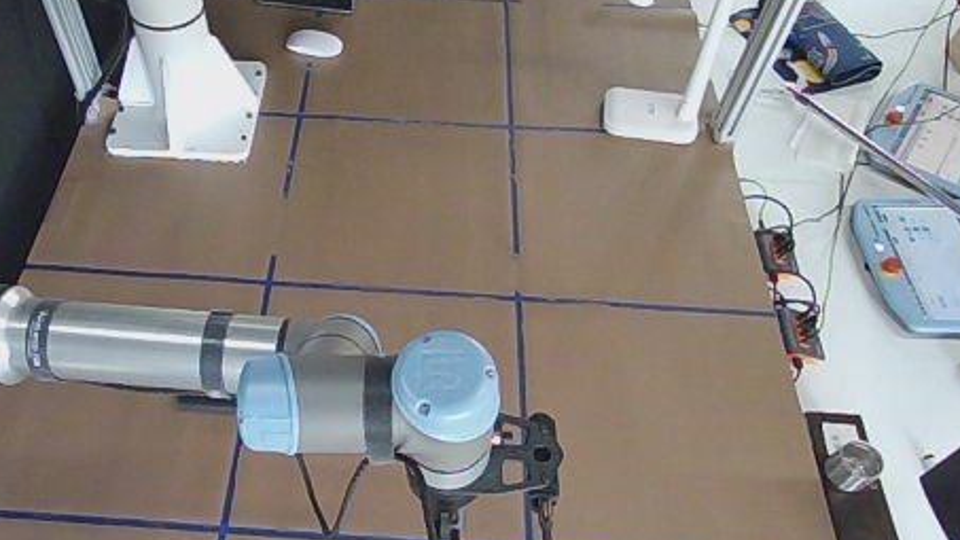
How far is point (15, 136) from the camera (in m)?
1.417
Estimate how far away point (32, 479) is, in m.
1.066
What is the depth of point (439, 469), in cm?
61.6
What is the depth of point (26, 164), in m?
1.469
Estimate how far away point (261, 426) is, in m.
0.576
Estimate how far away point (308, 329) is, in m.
0.707
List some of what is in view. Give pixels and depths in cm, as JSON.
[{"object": "white computer mouse", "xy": [312, 43], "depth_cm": 157.1}, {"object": "white desk lamp", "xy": [634, 113], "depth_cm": 145.2}, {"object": "dark blue pencil pouch", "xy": [821, 49], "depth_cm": 171.6}, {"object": "white pedestal column", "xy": [183, 94], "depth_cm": 138.1}]
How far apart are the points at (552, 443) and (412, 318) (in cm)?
56.1
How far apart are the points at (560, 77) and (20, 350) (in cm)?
120.3
